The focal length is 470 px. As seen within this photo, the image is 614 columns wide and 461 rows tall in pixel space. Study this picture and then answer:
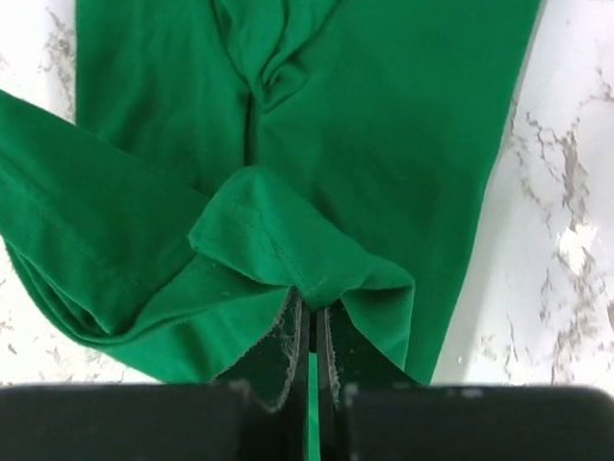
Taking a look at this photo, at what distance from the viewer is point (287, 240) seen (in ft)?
0.461

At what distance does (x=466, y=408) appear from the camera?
0.107 feet

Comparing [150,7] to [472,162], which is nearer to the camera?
[472,162]

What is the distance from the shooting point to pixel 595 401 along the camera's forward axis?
33 millimetres

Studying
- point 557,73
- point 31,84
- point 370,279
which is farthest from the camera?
point 31,84

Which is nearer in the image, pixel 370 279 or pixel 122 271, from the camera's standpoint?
pixel 370 279

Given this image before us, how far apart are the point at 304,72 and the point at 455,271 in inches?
4.04

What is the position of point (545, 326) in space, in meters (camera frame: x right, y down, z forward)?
(0.098, 0.039, 0.188)

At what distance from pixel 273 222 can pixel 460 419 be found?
11.6cm

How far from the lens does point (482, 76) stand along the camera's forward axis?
0.170 metres

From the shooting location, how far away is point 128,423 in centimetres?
3.3

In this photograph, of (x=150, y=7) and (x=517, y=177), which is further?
(x=150, y=7)

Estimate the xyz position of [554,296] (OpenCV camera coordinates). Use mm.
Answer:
(100, 26, 184)

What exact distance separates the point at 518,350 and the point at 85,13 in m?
0.258

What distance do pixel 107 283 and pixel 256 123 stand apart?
0.299 ft

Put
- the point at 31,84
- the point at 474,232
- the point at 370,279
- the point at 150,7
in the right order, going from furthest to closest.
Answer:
the point at 31,84 → the point at 150,7 → the point at 474,232 → the point at 370,279

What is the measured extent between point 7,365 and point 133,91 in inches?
10.03

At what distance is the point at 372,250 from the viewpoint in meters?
0.200

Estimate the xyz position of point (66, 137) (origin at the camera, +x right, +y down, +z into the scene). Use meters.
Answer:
(-0.095, -0.037, 0.187)

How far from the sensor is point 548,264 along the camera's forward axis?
18.3cm

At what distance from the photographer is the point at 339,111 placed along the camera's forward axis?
7.53 inches

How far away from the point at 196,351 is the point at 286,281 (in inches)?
4.02

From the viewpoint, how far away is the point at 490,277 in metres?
0.193
